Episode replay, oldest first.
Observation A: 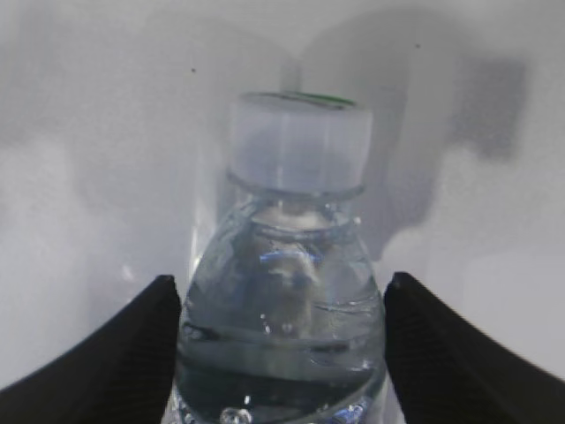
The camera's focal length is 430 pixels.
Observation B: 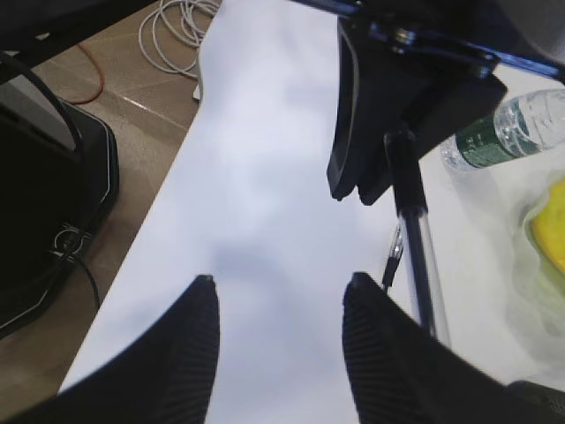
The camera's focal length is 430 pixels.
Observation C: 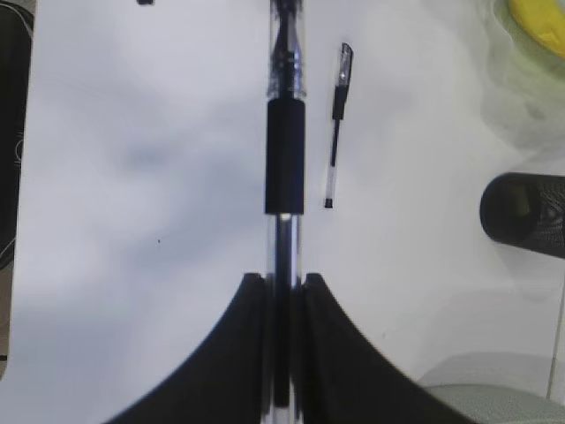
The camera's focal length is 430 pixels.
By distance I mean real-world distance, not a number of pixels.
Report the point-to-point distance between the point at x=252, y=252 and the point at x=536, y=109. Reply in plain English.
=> About 35.3 centimeters.
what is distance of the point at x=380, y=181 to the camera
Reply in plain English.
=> The point at x=380, y=181 sits about 42.8 centimeters away.
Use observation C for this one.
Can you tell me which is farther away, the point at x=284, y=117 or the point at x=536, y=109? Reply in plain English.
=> The point at x=536, y=109 is the more distant one.
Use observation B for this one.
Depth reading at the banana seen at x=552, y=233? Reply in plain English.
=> Its depth is about 51.5 centimeters.
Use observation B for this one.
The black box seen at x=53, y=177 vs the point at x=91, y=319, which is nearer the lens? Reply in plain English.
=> The black box seen at x=53, y=177.
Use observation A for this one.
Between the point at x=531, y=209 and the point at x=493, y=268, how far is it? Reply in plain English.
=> It comes to 2.2 centimeters.
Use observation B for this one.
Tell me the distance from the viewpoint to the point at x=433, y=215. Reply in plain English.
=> It's about 50.4 centimeters away.
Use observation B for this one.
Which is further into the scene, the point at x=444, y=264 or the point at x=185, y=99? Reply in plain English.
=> The point at x=185, y=99 is the more distant one.
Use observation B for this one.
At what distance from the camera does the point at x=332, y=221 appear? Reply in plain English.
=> 45.3 centimeters.
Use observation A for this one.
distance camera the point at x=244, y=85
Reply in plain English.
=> About 11.9 centimeters.
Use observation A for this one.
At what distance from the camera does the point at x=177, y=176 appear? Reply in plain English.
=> Around 13.1 centimeters.
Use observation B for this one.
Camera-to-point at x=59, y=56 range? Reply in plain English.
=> 111.9 centimeters or so.
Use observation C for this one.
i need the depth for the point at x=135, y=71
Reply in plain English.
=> Somewhere near 34.4 centimeters.
